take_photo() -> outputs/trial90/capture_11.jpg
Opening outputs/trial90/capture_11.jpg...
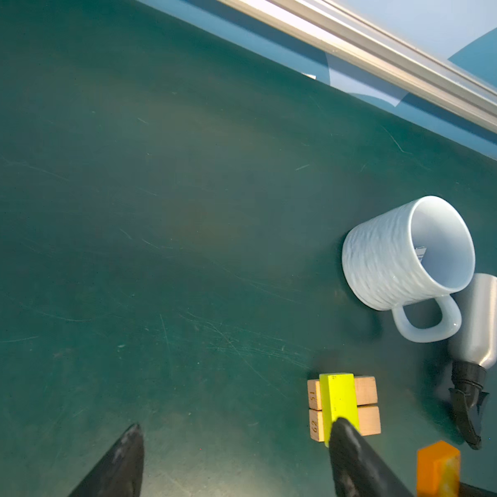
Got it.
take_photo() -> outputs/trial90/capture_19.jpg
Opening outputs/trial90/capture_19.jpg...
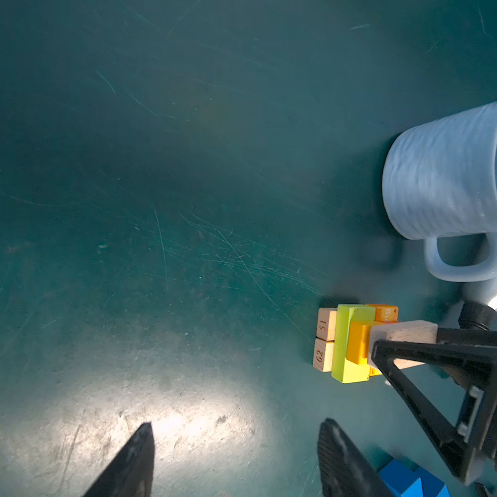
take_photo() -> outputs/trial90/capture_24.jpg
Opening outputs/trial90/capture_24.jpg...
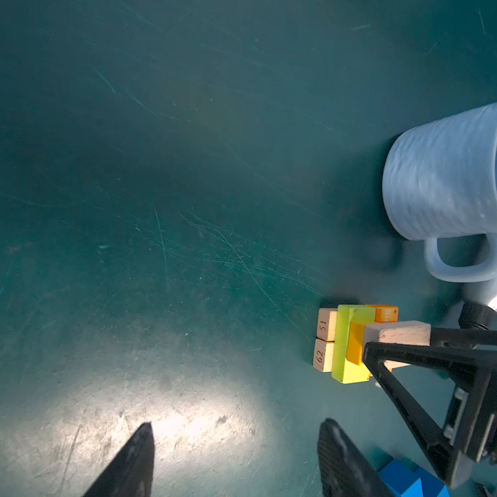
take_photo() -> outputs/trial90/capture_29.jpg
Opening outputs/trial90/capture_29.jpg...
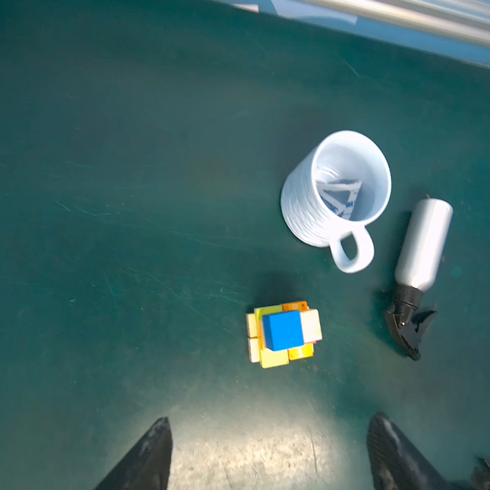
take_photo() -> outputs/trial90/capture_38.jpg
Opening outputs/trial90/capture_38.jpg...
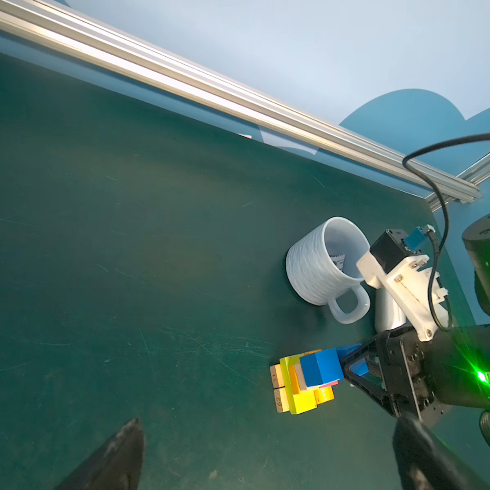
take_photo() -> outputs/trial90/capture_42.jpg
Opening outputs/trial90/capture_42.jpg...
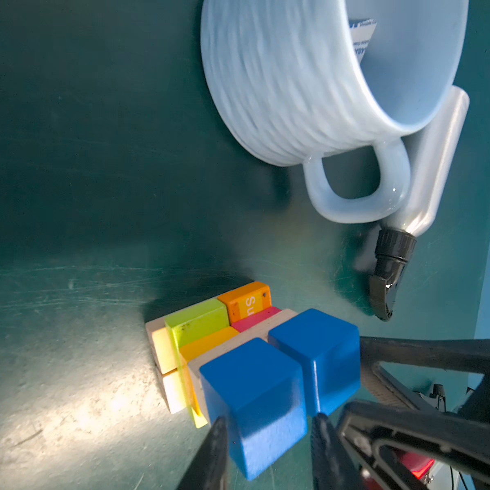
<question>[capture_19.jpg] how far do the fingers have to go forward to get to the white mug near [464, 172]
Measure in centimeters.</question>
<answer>15.0 centimeters</answer>
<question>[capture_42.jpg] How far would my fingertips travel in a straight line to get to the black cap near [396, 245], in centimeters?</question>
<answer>18.6 centimeters</answer>
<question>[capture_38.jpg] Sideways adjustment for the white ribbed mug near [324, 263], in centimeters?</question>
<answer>7.4 centimeters to the right</answer>
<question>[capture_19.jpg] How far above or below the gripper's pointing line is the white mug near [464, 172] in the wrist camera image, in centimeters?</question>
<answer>5.9 centimeters up</answer>
